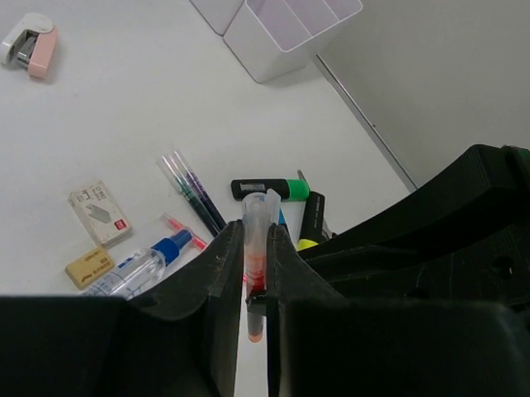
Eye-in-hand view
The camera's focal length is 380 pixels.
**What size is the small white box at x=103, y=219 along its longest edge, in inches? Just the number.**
2.1

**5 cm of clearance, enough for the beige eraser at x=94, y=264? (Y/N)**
Y

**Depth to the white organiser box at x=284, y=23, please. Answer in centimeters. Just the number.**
53.9

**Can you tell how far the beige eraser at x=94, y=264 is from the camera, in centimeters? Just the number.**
31.5

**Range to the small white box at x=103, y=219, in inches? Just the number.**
13.1

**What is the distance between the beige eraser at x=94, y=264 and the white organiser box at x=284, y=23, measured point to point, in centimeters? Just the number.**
41.0

